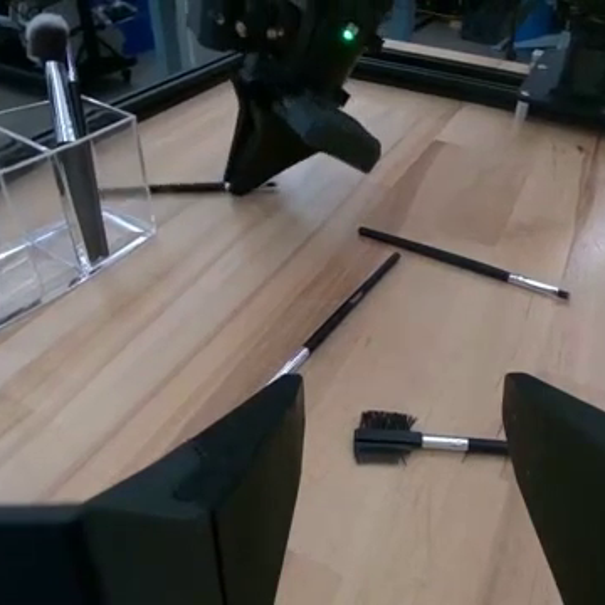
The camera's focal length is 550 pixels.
**How far does the thin brush @ 326,328 sit to either side of the jaws, in millimetres? Format: JSON Positive means left.**
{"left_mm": 28}

**What is the depth gap between the gripper fingertips and the thin brush @ 326,328, along the approach direction only, in millimetres? Format: JSON**
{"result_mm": 178}

